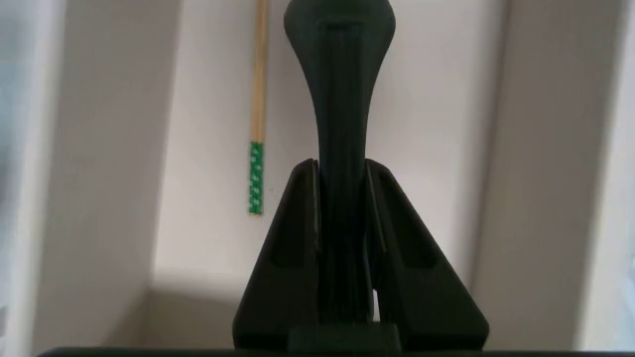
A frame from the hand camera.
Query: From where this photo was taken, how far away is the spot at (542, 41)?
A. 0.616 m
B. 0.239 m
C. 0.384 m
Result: B
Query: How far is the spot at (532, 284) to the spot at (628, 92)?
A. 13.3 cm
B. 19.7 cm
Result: A
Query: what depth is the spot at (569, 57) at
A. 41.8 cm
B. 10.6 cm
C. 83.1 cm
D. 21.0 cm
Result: D
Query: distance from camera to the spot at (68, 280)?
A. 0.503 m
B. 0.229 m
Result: B
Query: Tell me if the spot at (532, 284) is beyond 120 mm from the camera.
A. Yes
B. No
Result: A
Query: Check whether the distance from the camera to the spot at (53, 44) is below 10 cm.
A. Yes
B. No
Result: B
